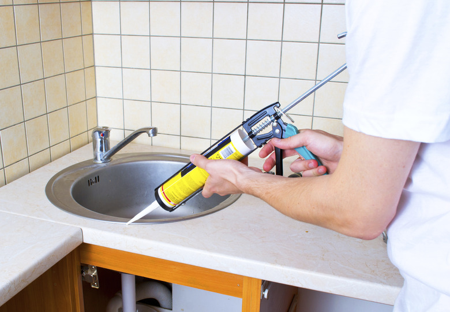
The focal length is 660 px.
size check: the caulk tube or the stainless steel sink, which wins? Answer in JSON.
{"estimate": "stainless steel sink"}
Measure the width of the caulk tube from the image. In metres, please. Answer in JSON.
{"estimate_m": 0.04}
Which object has the greater depth, the stainless steel sink or the blue plastic grip? Answer in JSON.
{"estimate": "stainless steel sink"}
How long is the blue plastic grip in actual size? In metres, please. Answer in JSON.
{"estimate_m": 0.12}
Width of the metal plunger rod at (297, 100) please. In metres, please. Answer in JSON.
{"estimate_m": 0.01}
